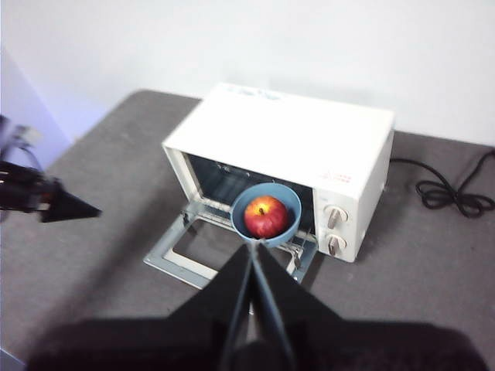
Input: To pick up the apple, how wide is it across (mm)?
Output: 72 mm
